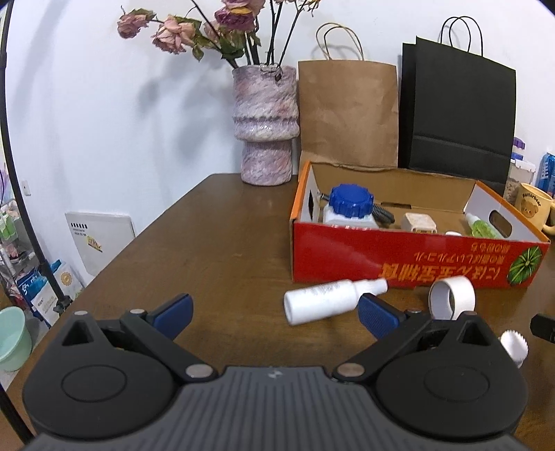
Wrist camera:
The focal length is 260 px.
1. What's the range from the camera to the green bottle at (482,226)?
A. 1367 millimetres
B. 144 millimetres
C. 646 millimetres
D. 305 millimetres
D
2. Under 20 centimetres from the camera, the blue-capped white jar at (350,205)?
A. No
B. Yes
A
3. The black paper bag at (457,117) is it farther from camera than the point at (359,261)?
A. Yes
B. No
A
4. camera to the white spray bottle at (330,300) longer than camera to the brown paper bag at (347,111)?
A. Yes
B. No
B
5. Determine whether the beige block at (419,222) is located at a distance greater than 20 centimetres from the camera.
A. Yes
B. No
A
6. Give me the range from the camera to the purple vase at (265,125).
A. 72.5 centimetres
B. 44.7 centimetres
B
